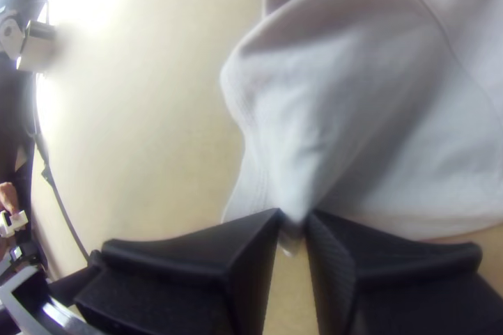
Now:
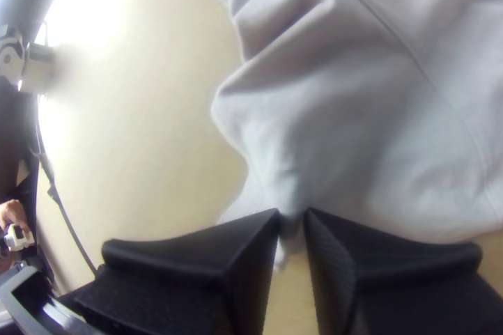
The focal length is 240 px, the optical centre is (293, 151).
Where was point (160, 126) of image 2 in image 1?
[162, 97]
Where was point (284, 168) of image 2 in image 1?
[306, 144]
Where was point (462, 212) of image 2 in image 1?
[489, 197]
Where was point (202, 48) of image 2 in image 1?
[213, 13]
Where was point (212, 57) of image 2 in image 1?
[225, 22]
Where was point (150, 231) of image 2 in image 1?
[146, 215]
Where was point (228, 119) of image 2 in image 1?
[243, 87]
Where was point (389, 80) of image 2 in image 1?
[420, 51]
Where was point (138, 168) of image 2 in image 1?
[136, 145]
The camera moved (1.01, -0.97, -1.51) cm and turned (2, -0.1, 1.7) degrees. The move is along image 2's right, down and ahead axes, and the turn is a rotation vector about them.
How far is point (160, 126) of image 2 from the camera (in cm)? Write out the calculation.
Match in image 1: (162, 97)
Lens distortion: too large to triangulate
Depth: about 15.2 cm
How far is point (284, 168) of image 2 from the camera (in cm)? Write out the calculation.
Match in image 1: (306, 144)
Lens distortion: small
With the camera's turn undone = (306, 144) rotated by (-2, 0.1, -1.7) degrees = (306, 152)
Parallax in x = 306 - 284 = 22 px
Pixels from centre = 306 - 293 = 13 px
Depth = (focal length * move right - pixels from centre * move ahead) / parallax = (240 * 1.01 - 13 * (-1.51)) / 22 = (242.4 - (-19.63)) / 22 = 262.03 / 22 = 11.9 cm
